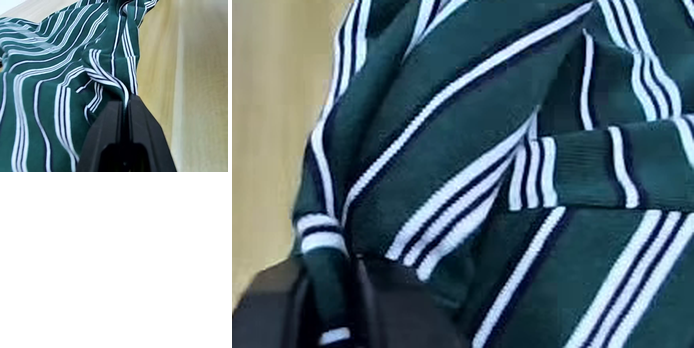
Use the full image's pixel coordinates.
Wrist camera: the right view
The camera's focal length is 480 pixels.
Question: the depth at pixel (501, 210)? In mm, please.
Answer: 116 mm.

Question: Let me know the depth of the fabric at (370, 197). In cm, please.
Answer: 9.8 cm.

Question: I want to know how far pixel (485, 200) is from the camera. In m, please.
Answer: 0.105 m.

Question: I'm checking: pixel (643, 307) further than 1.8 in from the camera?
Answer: Yes.

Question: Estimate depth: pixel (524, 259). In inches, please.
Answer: 4.3 in.

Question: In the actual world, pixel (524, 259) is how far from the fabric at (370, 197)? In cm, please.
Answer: 3.7 cm.

